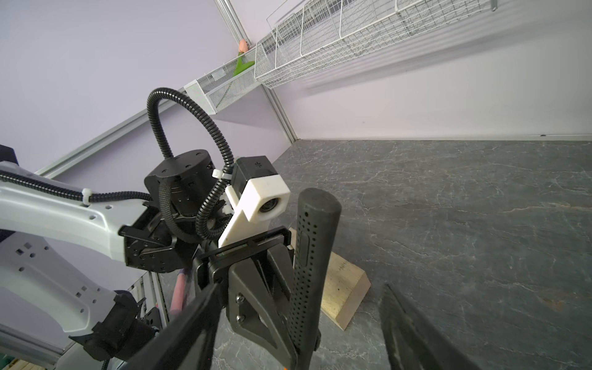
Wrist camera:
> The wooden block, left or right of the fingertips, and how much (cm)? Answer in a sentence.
The lateral offset of the wooden block from the gripper fingertips is 7 cm right.
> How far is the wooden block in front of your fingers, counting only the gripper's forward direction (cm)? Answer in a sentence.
The gripper's remaining advance to be level with the wooden block is 16 cm.
